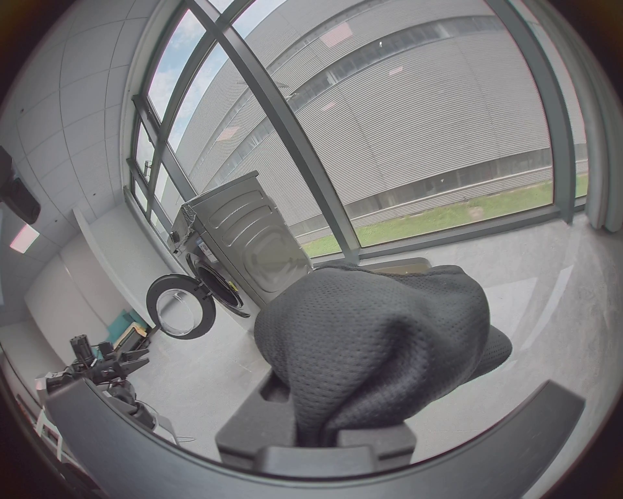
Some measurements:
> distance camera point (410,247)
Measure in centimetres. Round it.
Roughly 98 centimetres.
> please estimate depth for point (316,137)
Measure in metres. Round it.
Roughly 0.90 metres.
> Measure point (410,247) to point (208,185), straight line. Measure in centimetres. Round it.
Roughly 188 centimetres.
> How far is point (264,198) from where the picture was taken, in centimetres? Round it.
Roughly 77 centimetres.
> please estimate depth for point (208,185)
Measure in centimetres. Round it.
Roughly 150 centimetres.
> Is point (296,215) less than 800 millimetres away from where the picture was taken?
No.
